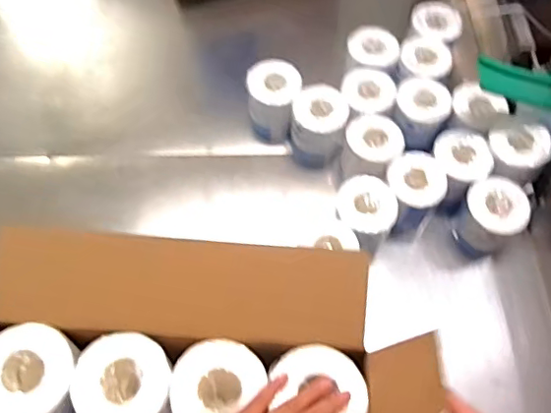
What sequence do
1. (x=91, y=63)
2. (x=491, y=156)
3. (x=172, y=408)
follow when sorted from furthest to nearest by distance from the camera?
(x=91, y=63) → (x=491, y=156) → (x=172, y=408)

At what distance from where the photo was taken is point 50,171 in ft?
3.563

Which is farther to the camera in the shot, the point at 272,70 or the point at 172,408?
the point at 272,70

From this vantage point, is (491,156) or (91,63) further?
(91,63)

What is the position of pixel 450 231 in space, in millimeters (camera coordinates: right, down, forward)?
(324, 47, 1021)

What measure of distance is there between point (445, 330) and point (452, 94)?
0.438m

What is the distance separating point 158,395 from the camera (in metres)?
0.556

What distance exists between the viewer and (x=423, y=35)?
1.096 metres

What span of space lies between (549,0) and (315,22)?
527 mm

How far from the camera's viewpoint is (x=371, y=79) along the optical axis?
1.030 meters

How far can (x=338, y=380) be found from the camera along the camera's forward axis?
1.828 ft

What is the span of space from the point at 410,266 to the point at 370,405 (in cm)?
49.6

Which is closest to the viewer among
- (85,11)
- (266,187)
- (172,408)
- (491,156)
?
(172,408)

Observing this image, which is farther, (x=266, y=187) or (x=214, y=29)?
(x=214, y=29)

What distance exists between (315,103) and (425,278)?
376 mm

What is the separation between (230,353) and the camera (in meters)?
0.573

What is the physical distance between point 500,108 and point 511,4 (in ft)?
0.816

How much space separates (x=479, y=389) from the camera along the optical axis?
0.892 meters

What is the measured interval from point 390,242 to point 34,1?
3.646 ft

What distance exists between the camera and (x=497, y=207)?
3.017 ft

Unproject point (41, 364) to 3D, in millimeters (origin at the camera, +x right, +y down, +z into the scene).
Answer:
(-240, 162, 564)

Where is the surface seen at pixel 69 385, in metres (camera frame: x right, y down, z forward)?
(-0.207, 0.181, 0.554)

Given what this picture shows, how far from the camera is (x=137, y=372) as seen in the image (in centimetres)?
56.1
